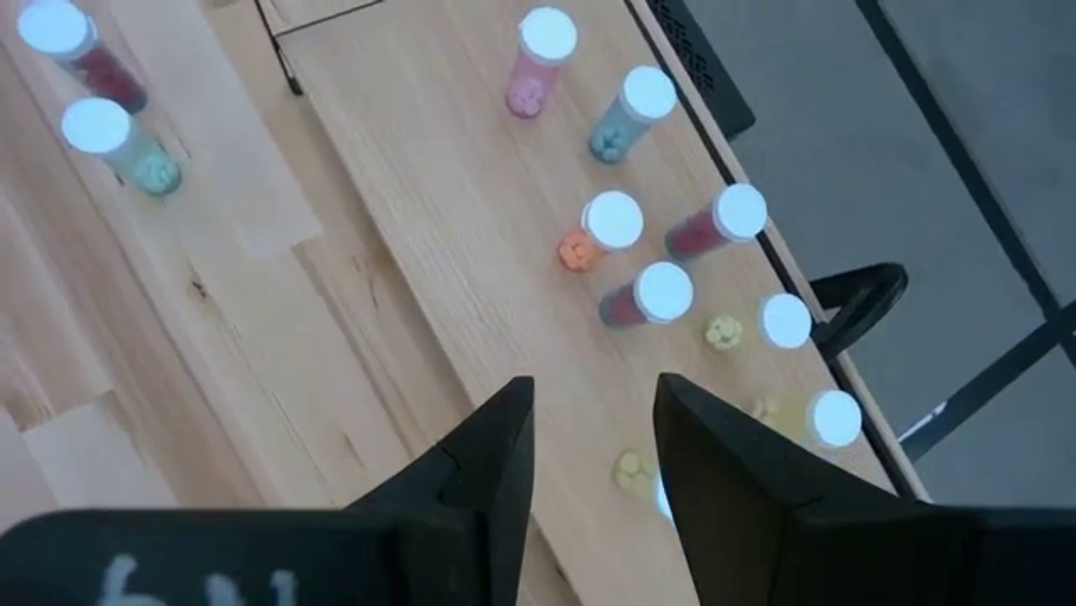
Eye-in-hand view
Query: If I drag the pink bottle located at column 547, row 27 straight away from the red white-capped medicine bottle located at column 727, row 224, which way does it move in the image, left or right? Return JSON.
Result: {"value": "left"}
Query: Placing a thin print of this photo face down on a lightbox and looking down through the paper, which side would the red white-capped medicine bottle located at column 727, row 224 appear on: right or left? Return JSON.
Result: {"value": "left"}
